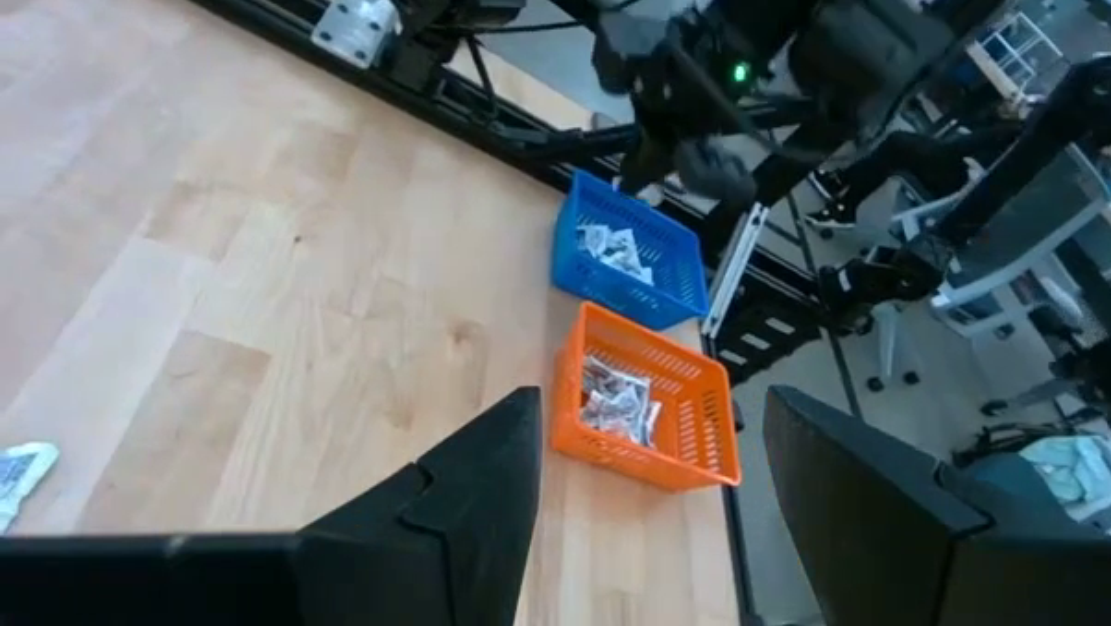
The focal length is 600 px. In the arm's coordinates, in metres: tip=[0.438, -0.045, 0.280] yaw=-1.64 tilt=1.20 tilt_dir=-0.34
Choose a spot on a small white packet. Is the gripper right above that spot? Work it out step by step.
Small white packet: pixel (34, 464)
Spot straight below the gripper: below the image
Gap right in the image ≈ -0.133 m
Gap up in the image ≈ 0.070 m
Image right, in the arm's axes = (cos(yaw), sin(yaw)) = (cos(-1.64), sin(-1.64)) = (-0.069, -0.998)
Image up, in the arm's axes = (-sin(yaw), cos(yaw)) = (0.998, -0.069)
Move = gap right × image right + gap up × image up = -0.133 × (-0.069, -0.998) + 0.070 × (0.998, -0.069) = (0.079, 0.128) m
Target = tip + move = (0.438, -0.045) + (0.079, 0.128) = (0.517, 0.083) m
Distance to move = √(0.079² + 0.128²) = 0.150 m
Lined up (within 0.02 m)? 0.150 ≥ 0.02, so no
